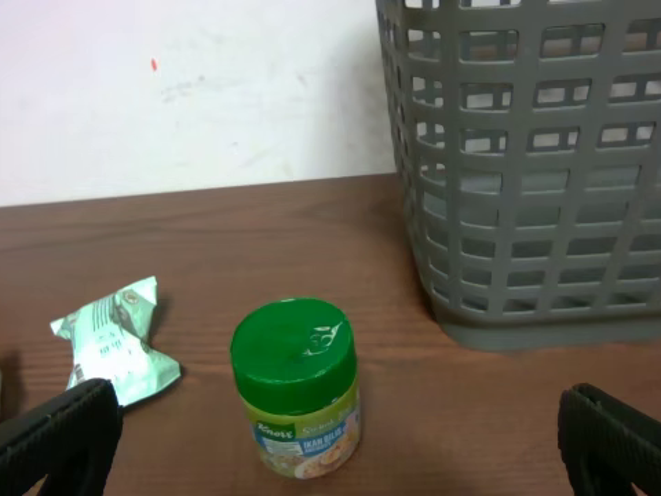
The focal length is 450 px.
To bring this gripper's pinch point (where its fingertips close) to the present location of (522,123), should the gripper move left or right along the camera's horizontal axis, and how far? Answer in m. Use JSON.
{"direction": "right", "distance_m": 0.091}

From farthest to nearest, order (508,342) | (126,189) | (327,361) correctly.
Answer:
(126,189)
(508,342)
(327,361)

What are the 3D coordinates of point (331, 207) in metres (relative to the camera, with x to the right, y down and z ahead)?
(0.001, -0.049, 0.544)

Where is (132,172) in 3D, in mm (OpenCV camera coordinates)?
(-273, -104, 621)

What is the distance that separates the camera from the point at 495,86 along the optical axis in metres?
0.207

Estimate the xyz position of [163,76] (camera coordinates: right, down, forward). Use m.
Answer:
(-0.207, -0.212, 0.556)

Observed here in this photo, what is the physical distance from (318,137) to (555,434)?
447 mm

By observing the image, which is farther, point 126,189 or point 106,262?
point 126,189

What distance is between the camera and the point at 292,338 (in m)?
0.237

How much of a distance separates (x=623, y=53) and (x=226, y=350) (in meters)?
0.311

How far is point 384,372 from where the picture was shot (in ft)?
1.039

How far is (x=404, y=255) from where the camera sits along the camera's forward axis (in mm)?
441

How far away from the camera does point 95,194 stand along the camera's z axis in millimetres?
637

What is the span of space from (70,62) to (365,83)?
36.2 cm

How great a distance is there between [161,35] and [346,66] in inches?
8.76

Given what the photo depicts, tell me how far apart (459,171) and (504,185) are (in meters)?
0.025

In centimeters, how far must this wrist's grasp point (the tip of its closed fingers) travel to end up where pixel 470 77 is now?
17.1

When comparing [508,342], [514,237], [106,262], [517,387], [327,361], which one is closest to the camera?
[327,361]

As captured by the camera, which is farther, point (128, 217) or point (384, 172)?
point (384, 172)

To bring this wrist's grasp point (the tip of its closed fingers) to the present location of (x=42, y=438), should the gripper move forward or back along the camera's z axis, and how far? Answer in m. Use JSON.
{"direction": "back", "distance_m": 0.021}

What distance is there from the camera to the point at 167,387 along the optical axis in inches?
12.69

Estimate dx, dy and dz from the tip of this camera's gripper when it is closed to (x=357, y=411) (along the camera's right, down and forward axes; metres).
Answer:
(0.014, 0.057, 0.154)

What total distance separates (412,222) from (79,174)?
505mm

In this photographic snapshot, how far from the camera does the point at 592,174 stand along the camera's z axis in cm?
23.3

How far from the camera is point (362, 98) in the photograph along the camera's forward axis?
0.568 meters

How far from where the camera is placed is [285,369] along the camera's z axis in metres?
0.219

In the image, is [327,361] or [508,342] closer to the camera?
[327,361]
